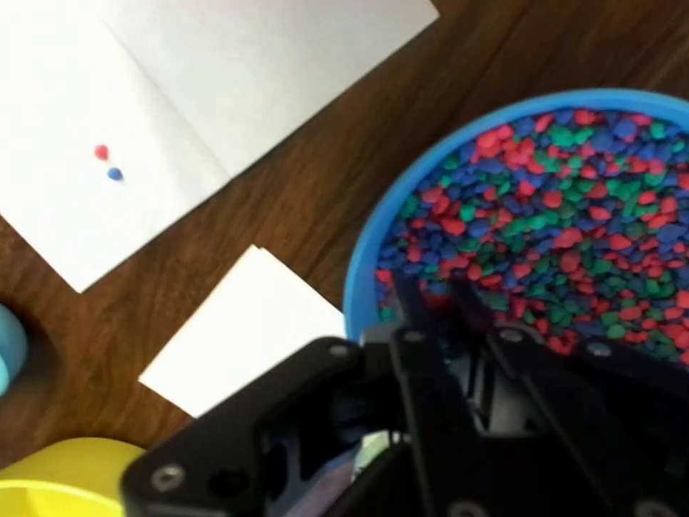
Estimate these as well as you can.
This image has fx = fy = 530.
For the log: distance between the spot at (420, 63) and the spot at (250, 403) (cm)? Approximately 18.2 centimetres.
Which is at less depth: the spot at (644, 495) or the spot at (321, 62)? The spot at (644, 495).
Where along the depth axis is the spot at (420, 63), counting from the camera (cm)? Approximately 23.4 centimetres.
